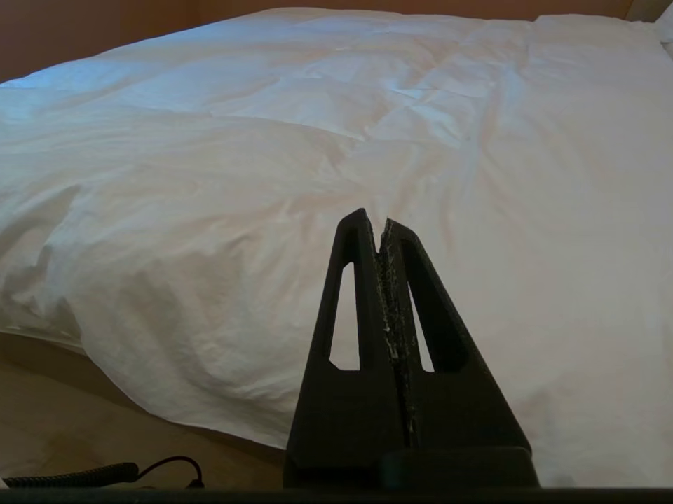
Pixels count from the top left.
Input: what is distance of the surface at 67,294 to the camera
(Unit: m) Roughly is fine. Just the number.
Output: 0.60
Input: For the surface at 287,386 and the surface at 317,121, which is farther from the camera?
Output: surface at 317,121
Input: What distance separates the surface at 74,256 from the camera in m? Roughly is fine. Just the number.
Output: 0.59
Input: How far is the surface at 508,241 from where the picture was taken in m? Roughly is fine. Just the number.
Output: 0.49
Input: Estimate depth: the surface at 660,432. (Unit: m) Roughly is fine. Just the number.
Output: 0.35
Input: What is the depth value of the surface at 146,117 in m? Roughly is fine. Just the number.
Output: 0.86
